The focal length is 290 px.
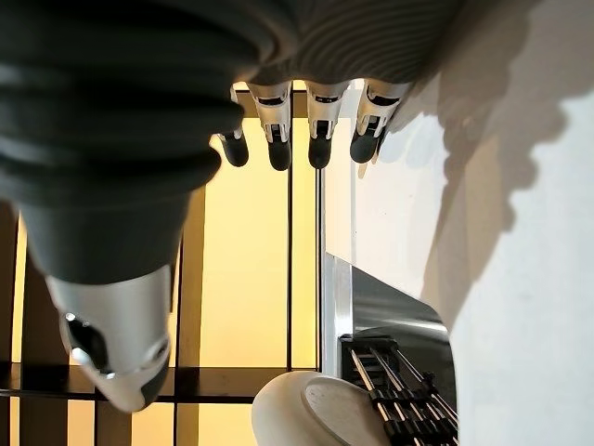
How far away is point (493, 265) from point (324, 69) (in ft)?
0.22

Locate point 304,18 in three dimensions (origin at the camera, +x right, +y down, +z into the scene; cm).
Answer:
(0.5, -4.8, 6.4)

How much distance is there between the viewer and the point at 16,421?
0.65m

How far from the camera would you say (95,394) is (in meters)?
0.64

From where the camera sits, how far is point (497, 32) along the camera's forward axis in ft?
0.20

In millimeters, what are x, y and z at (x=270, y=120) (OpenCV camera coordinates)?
(-6, -55, 138)

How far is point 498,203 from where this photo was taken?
0.200 feet

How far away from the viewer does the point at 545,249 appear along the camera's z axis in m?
0.05

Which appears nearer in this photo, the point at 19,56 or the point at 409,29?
the point at 19,56

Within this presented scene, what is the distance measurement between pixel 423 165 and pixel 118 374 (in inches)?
4.03

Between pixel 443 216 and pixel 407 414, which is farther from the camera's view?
pixel 407 414

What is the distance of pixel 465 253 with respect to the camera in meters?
0.07

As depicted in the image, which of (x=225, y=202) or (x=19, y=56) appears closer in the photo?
(x=19, y=56)

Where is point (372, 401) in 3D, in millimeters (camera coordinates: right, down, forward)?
(93, 170, 305)

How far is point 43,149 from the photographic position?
4.5 cm

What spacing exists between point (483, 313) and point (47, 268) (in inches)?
3.54

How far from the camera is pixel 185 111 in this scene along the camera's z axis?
52mm

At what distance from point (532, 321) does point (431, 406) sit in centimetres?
30.7

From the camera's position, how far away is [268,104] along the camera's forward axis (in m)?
0.13

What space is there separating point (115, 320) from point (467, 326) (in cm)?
8.0

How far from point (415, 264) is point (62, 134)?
100 mm

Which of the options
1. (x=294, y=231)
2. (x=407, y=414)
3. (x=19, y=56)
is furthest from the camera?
(x=294, y=231)

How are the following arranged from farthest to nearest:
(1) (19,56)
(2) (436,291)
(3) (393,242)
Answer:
(3) (393,242), (2) (436,291), (1) (19,56)
